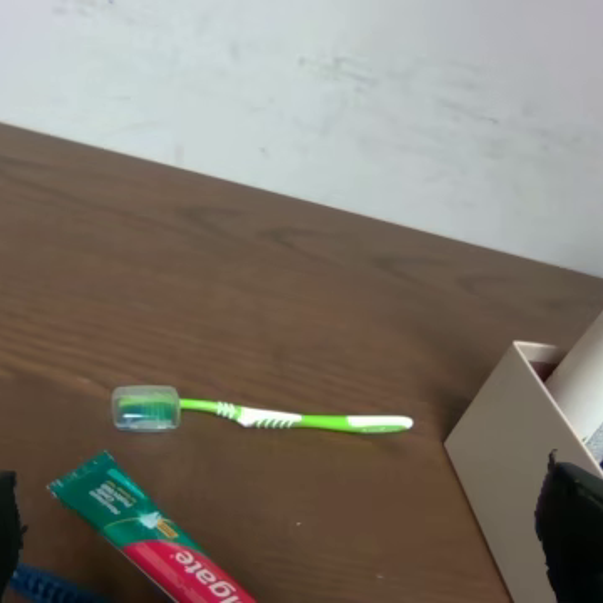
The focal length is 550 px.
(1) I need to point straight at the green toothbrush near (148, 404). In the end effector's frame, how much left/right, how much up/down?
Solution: 2.7 inches left, 4.5 inches down
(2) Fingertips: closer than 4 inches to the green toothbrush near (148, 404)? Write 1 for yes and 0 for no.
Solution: 0
